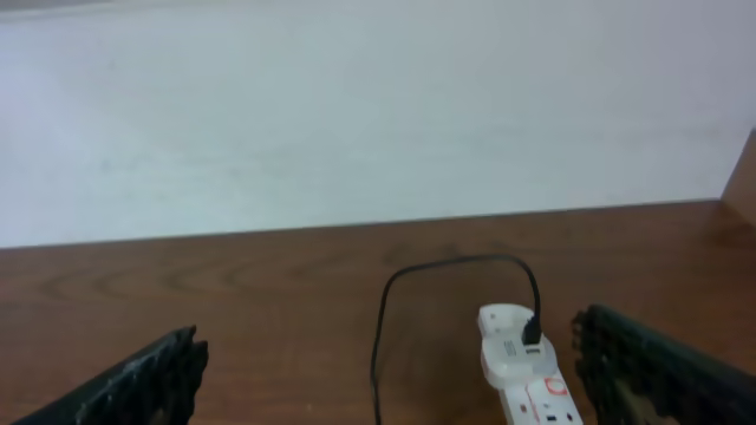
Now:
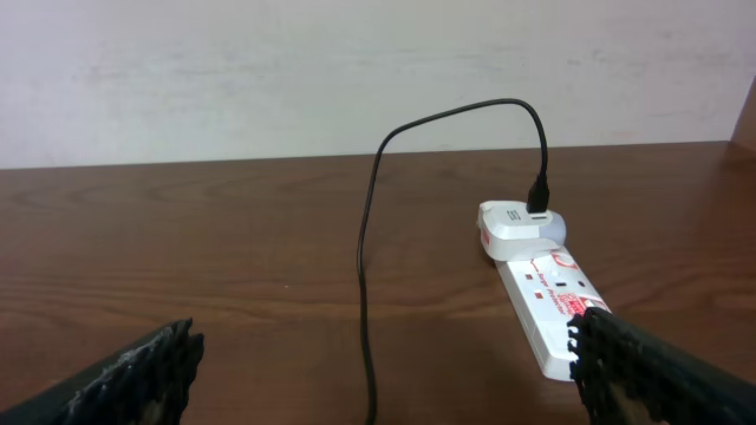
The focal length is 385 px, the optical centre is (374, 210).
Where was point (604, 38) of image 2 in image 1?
[600, 116]
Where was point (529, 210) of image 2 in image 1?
[524, 342]
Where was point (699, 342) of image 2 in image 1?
out of view
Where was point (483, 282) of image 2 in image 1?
[484, 401]
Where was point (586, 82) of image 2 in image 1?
[583, 154]
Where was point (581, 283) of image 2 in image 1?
[570, 417]
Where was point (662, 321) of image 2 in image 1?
out of view
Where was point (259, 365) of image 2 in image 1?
out of view
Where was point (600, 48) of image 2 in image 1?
[597, 125]
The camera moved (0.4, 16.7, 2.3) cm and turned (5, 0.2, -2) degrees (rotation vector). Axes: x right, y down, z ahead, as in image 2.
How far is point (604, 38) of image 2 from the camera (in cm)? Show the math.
In image 1: (600, 116)
Lens distortion: small
With the camera's turn undone = (600, 116) rotated by (-5, -0.2, 2) degrees = (597, 159)
Disparity in y = 159 - 38 = 121 px
Pixels from centre = 159 - 210 = -51 px
Depth = (focal length * move down - pixels from centre * move ahead) / disparity = (385 * 16.7 - (-51) * 2.3) / 121 = (6429.5 - (-117.3)) / 121 = 6546.8 / 121 = 54.1 cm
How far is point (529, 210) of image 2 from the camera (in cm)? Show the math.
In image 1: (524, 342)
Lens distortion: small
With the camera's turn undone = (524, 342) rotated by (-5, -0.2, 2) degrees = (522, 386)
Disparity in y = 386 - 210 = 176 px
Pixels from centre = 386 - 210 = 176 px
Depth = (focal length * move down - pixels from centre * move ahead) / disparity = (385 * 16.7 - 176 * 2.3) / 176 = (6429.5 - 404.8) / 176 = 6024.7 / 176 = 34.2 cm
